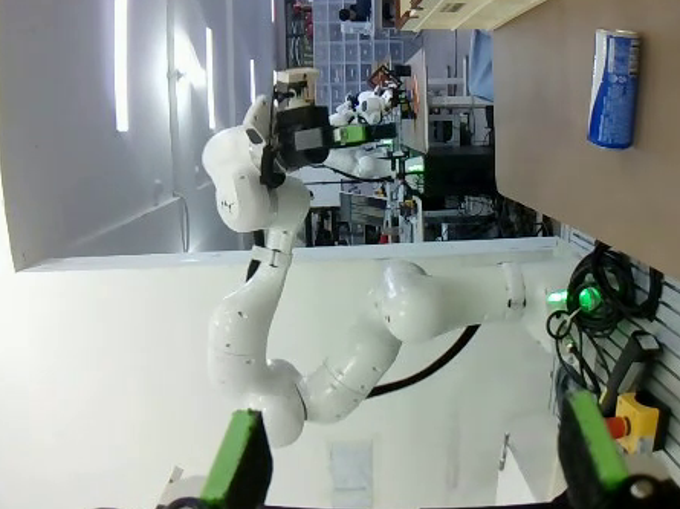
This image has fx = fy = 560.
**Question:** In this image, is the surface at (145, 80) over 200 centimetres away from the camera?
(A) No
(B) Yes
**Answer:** B

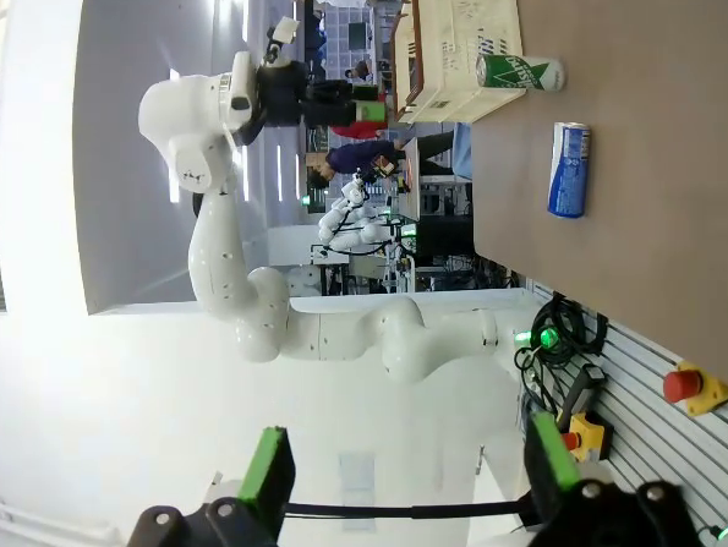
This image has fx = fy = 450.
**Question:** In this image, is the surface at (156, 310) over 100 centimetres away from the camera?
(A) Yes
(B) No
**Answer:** A

